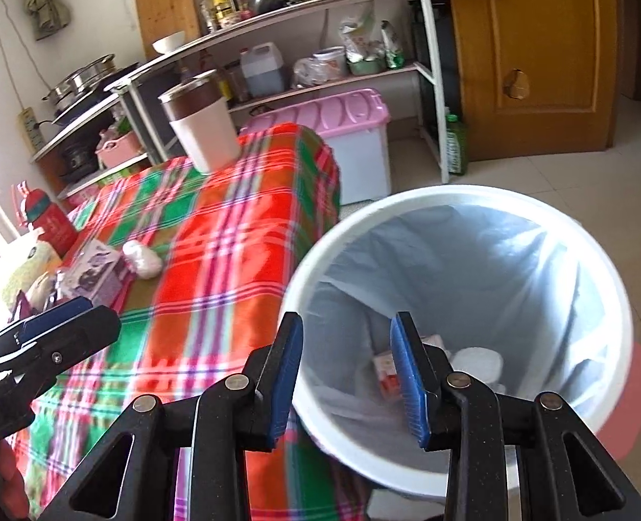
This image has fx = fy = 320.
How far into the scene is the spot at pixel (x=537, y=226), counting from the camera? Estimated at 0.216 m.
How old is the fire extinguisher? Can't tell from the photo.
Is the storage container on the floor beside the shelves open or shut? It is shut, with its pink lid on top.
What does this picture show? Black gripper jaws with blue tips reach over a lined white bin beside a table with a bright plaid cloth, with shelves of kitchen items and a wooden door behind.
